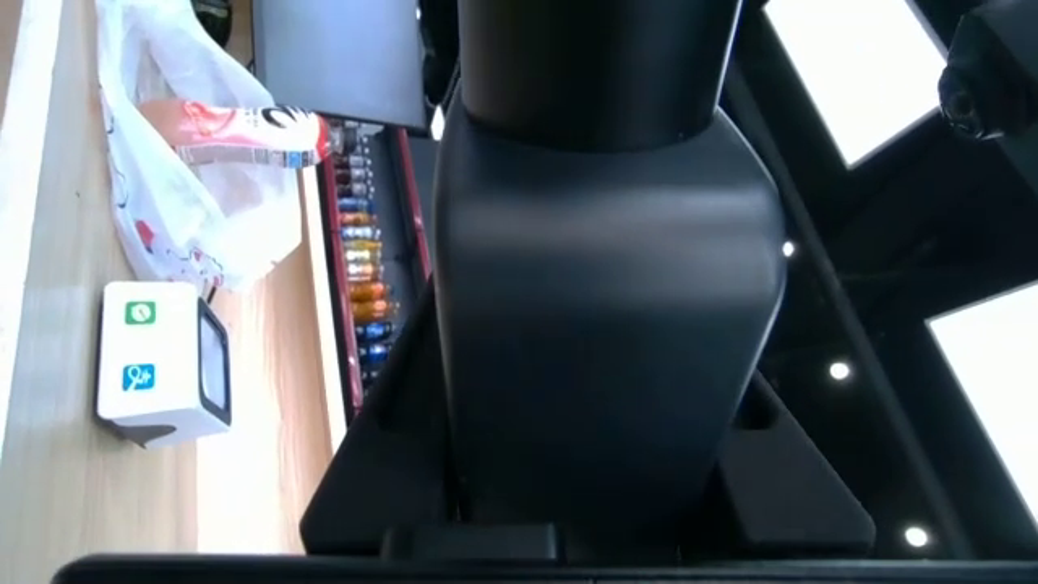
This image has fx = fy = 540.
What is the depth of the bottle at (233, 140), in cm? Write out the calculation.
Real size: about 5.6 cm
Edges: (232, 162), (235, 108)
Apparent size = sqrt((235 - 232)^2 + (162 - 108)^2) = 54 px
Distance = focal length * real size / apparent size = 540 * 5.6 / 54 = 56.0 cm
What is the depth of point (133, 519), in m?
0.408
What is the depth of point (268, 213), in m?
0.652
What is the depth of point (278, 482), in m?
0.710
